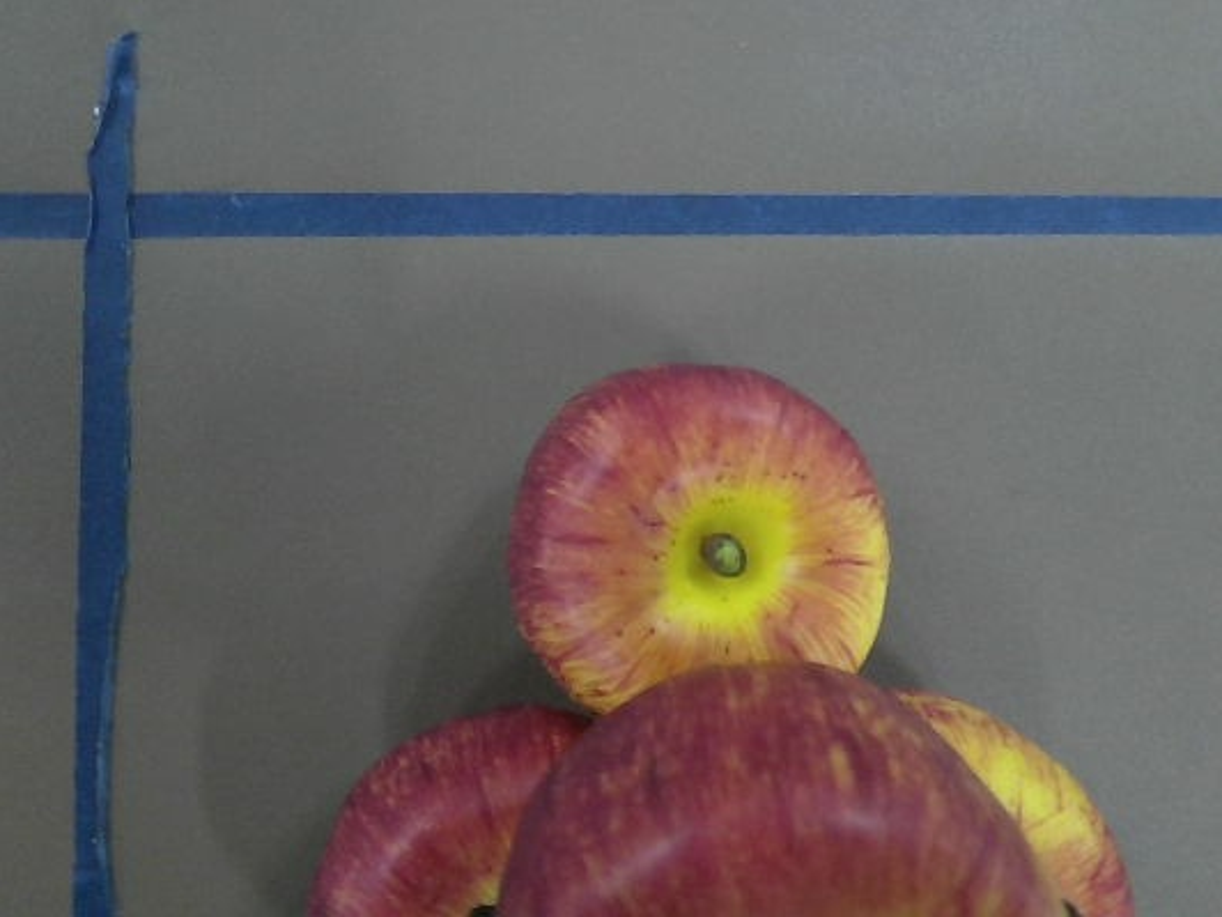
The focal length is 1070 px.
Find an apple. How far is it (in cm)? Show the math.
Location: (697, 525)
Opposite edges: (510, 558), (878, 497)
Apparent size = sqrt((878 - 510)**2 + (558 - 497)**2) = 373 px
Physical size ~ 6.6 cm
Distance from the camera = focal length * physical size / apparent size = 1070 * 6.6 / 373 = 18.9 cm
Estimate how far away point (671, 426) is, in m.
0.18
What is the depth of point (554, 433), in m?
0.19
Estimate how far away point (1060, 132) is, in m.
0.26
